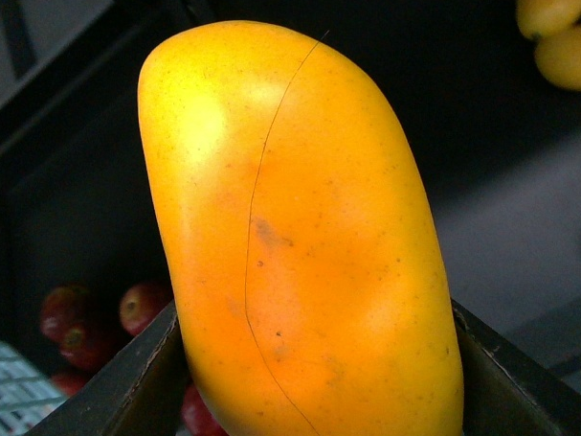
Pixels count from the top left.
Can you tell how far the surface at 508,395 is from the camera in millimetres? Return JSON.

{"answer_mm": 70}

Can you tell how far the yellow mango @ 304,210 is from the camera in millimetres? Return JSON.

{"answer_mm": 69}

Can you tell how far the surface at 534,323 is from the camera in millimetres? Return JSON.

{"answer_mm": 347}

Can you tell how far the surface at 482,386 is from the camera in millimetres? Return JSON.

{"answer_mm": 77}

